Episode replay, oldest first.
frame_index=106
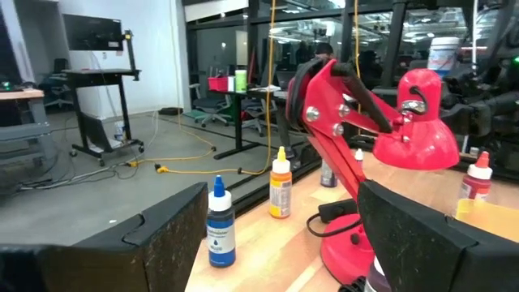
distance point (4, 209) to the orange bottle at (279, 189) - 8.5 feet.
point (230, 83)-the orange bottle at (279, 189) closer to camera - The orange bottle at (279, 189).
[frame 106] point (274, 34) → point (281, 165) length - 11.2 feet.
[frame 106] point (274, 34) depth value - 11.4 feet.
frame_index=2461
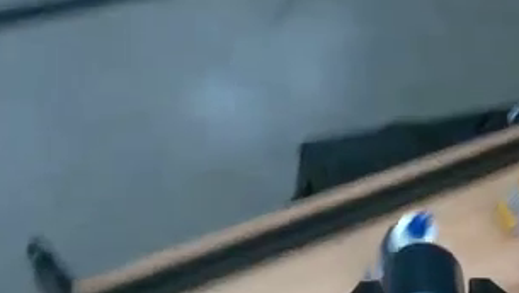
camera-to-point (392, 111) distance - 5.2 feet.
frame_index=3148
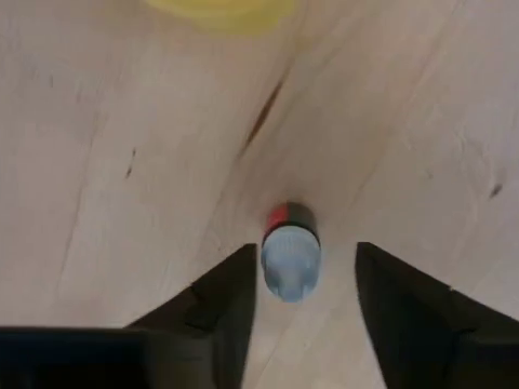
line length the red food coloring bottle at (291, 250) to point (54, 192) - 0.3 feet.
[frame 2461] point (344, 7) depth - 5.9 feet.
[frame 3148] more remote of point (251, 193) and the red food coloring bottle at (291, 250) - Point (251, 193).
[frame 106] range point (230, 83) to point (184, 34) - 7.8 feet.
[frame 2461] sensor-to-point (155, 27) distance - 5.7 feet.
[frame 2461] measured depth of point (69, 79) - 5.3 feet.
